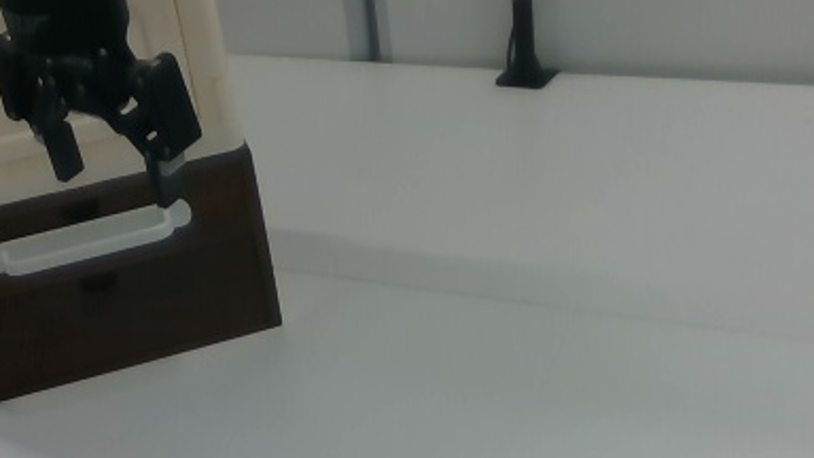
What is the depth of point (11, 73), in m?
0.85
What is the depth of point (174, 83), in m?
0.79
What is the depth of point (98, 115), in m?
0.82
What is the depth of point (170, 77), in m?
0.79
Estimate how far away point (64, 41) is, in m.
0.77
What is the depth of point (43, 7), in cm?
75.6
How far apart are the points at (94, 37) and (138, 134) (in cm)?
6.7
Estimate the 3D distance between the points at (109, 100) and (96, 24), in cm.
5.2
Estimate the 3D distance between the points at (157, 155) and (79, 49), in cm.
8.2
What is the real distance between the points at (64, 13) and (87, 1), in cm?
1.6
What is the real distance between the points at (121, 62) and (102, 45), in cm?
2.0
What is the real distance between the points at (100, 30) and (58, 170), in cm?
14.0
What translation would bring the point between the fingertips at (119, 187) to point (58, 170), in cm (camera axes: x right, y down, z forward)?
-4.4, -1.3, 1.0
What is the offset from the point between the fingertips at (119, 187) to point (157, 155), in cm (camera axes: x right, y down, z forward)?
3.5, -1.3, -6.0
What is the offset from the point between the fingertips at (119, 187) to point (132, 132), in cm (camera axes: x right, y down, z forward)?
1.9, -2.7, -6.4
